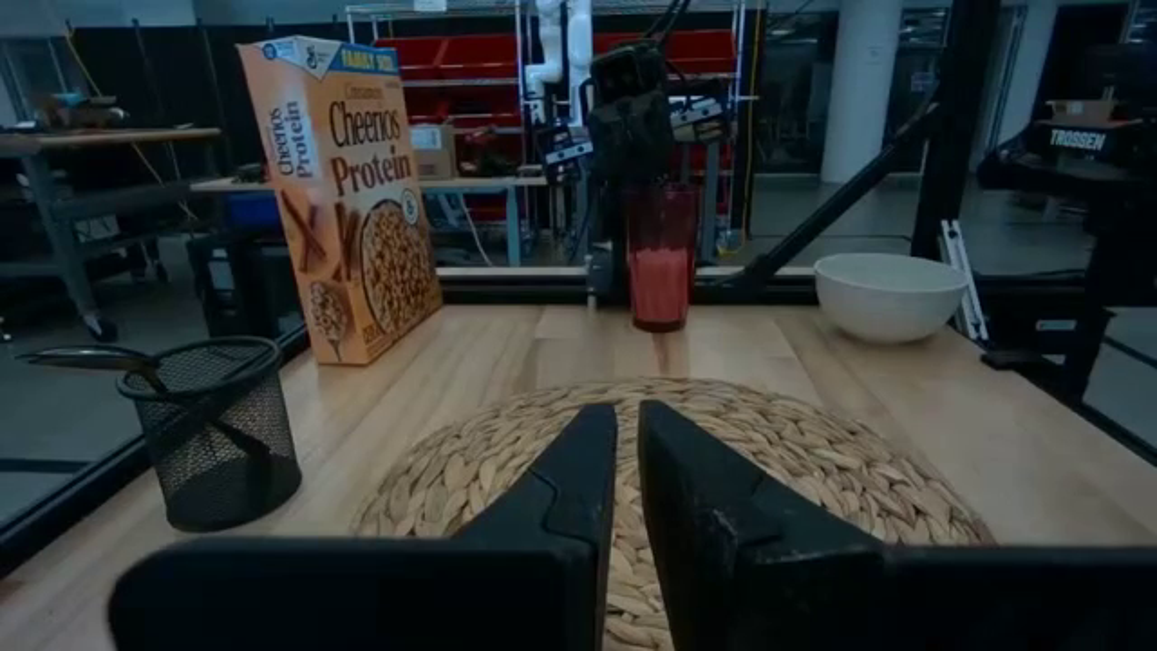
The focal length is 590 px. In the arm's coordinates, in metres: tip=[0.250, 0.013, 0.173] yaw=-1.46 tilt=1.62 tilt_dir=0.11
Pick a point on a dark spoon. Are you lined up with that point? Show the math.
Dark spoon: pixel (91, 358)
Going straight down, the gripper lands: below the picture
Error right in the picture ≈ -0.269 m
Error up in the picture ≈ 0.186 m
Picture right, in the arm's axes = (cos(yaw), sin(yaw)) = (cos(-1.46), sin(-1.46)) = (0.111, -0.994)
Picture up, in the arm's axes = (-sin(yaw), cos(yaw)) = (0.994, 0.111)
Move = error right × picture right + error up × picture up = -0.269 × (0.111, -0.994) + 0.186 × (0.994, 0.111) = (0.155, 0.288) m
New position = tip + move = (0.250, 0.013) + (0.155, 0.288) = (0.405, 0.301) m
Length of the move = √(0.155² + 0.288²) = 0.327 m
Lined up (within 0.02 m)? 0.327 ≥ 0.02, so no
